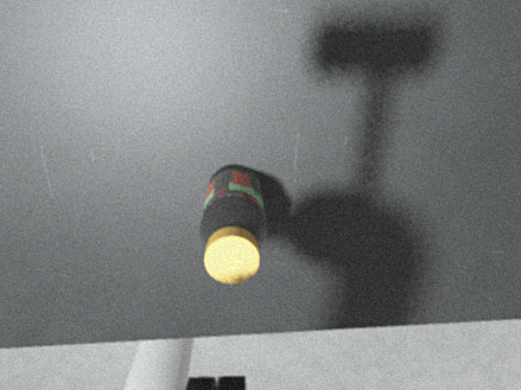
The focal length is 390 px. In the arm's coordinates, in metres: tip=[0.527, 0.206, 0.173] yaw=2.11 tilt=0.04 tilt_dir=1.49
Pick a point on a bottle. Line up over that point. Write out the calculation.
Bottle: at (233, 224)
Going straight down, the gripper lands at: (225, 266)
Gap right in the picture ≈ 0.005 m
Gap up in the picture ≈ 0.018 m
Picture right, in the arm's axes = (cos(yaw), sin(yaw)) = (cos(2.11), sin(2.11)) = (-0.513, 0.858)
Picture up, in the arm's axes = (-sin(yaw), cos(yaw)) = (-0.858, -0.513)
Move = gap right × picture right + gap up × picture up = 0.005 × (-0.513, 0.858) + 0.018 × (-0.858, -0.513) = (-0.018, -0.005) m
Goal = tip + move = (0.527, 0.206) + (-0.018, -0.005) = (0.509, 0.201) m
Distance to move = √((-0.018)² + (-0.005)²) = 0.019 m
Lined up already (within 0.02 m)? 0.019 < 0.02, so yes
